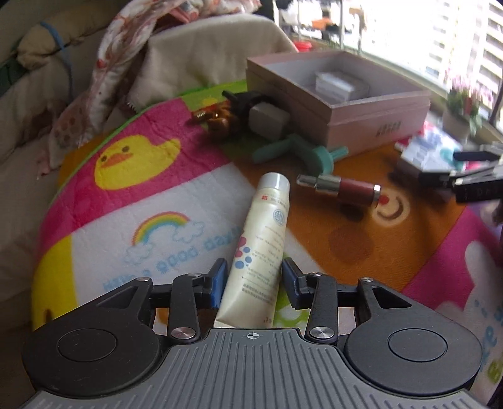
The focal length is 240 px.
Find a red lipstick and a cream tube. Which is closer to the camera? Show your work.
Red lipstick: pixel (343, 186), depth ≈ 18.9 cm
Cream tube: pixel (261, 249), depth ≈ 13.8 cm
Compare the depths: 13.8 < 18.9
Answer: cream tube
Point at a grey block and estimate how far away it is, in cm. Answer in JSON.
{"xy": [267, 120], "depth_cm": 24.5}
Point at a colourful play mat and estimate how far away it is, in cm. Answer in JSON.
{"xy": [141, 195], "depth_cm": 22.3}
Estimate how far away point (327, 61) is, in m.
0.34
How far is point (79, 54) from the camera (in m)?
0.57
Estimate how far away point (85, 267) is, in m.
0.17
